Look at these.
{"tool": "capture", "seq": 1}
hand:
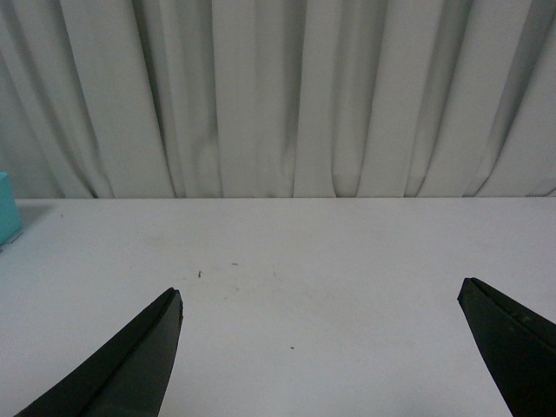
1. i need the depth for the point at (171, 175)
63.9 centimetres
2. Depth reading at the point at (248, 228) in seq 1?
59.9 centimetres
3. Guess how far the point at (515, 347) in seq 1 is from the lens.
7.8 centimetres
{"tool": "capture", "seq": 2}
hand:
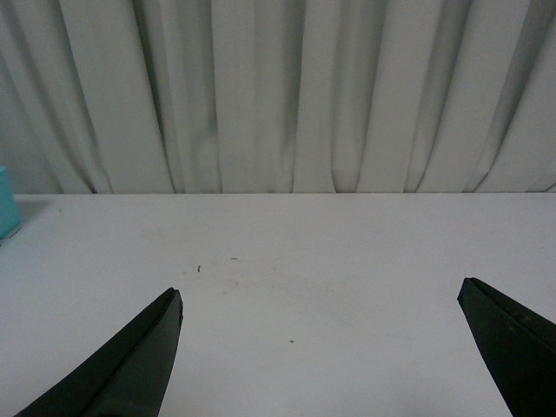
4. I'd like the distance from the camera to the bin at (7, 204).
55.0 centimetres
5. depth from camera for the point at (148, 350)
8.3 centimetres
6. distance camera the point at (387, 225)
60.5 centimetres
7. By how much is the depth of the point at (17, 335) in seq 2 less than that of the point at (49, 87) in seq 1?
14.6 centimetres
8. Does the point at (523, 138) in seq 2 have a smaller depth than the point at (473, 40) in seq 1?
no
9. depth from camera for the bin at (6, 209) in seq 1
55.1 centimetres
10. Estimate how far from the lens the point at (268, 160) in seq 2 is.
62.1 centimetres
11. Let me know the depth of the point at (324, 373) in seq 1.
35.6 centimetres
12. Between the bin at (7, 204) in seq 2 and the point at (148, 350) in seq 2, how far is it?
62.0 centimetres
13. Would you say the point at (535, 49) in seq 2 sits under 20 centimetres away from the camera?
no
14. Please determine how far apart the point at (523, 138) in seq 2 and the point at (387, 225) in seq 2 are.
27.8 centimetres
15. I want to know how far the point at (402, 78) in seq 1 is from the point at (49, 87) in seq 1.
55.3 centimetres
